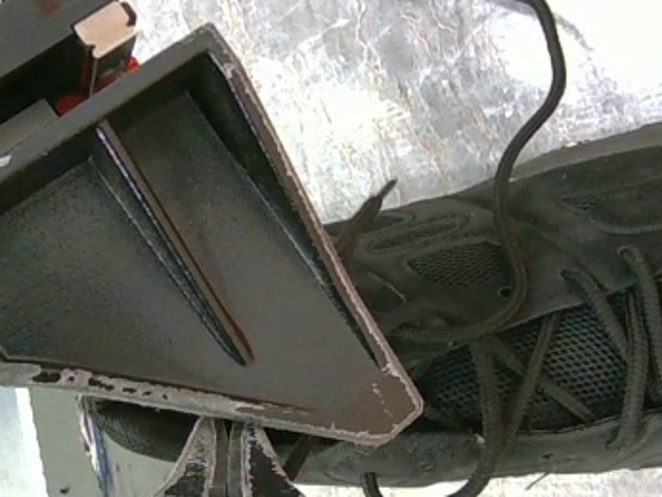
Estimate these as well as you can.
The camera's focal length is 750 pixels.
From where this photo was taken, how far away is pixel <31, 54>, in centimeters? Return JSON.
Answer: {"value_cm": 11.9}
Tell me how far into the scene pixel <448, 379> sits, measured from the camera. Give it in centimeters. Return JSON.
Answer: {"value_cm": 19.8}
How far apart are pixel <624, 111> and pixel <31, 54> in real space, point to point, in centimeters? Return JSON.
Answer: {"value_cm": 20.9}
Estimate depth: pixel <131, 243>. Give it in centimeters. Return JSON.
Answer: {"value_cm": 12.7}
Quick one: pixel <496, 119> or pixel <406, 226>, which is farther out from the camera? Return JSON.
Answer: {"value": "pixel <496, 119>"}
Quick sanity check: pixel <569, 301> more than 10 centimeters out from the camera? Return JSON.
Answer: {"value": true}
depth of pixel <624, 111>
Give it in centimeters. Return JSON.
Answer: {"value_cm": 26.9}
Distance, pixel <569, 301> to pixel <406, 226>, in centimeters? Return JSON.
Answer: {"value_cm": 5.7}
